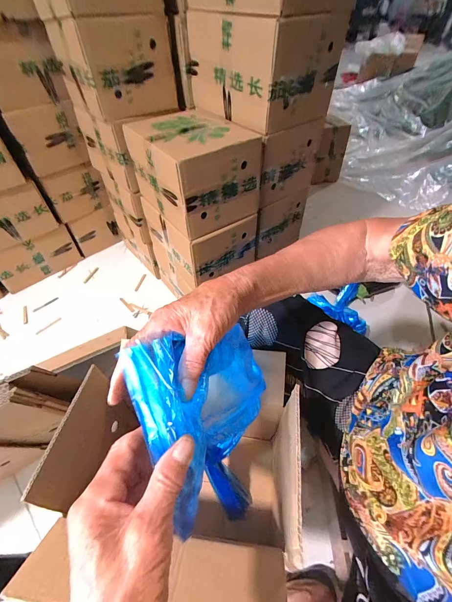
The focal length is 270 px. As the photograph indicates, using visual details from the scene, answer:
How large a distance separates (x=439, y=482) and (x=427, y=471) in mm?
15

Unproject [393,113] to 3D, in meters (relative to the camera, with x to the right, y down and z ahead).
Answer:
(1.303, -1.463, 2.116)

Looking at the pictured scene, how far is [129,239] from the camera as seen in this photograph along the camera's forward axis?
112.1 cm

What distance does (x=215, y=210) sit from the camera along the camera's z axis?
63.0 centimetres

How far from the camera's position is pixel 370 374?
45.1 cm

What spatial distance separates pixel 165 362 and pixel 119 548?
0.382 feet

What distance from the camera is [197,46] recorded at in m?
0.601

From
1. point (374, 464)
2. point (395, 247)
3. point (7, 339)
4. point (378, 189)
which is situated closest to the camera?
point (395, 247)

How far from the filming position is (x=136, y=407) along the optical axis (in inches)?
8.79

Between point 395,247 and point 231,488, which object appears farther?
point 231,488

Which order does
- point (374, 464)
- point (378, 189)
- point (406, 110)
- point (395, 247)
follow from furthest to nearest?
point (406, 110), point (378, 189), point (374, 464), point (395, 247)

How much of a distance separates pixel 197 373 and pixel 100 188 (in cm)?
106.1

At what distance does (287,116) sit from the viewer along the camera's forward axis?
1.993 feet

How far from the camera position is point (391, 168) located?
1.642 metres

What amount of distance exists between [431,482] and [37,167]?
116.2cm

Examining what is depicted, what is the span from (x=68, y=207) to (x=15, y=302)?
398mm

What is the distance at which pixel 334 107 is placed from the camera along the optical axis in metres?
2.272

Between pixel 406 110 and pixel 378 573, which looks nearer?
pixel 378 573

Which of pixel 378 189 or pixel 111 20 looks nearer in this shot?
pixel 111 20

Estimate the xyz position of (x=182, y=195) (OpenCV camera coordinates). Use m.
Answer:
(-0.091, -0.220, 0.565)

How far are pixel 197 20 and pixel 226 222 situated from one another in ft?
1.349

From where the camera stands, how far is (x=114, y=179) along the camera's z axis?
851 millimetres

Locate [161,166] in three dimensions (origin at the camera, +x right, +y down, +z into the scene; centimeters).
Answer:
(-13.7, -28.6, 57.7)
